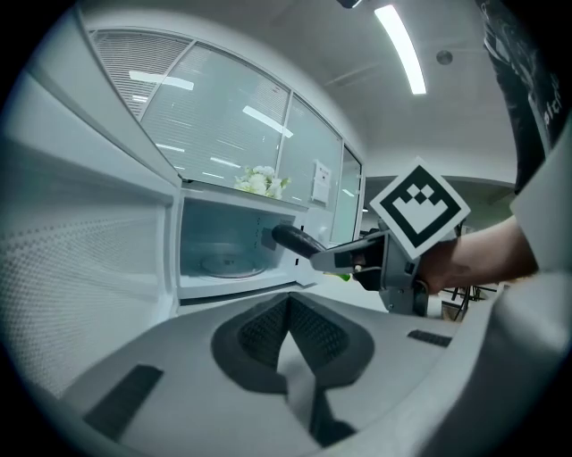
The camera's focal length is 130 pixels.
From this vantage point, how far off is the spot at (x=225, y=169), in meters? 0.85
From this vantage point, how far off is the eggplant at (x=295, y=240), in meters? 0.23
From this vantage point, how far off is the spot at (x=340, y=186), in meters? 1.92
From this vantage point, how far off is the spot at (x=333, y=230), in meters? 1.93
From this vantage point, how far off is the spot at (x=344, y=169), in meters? 1.94
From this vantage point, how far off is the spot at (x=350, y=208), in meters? 2.25
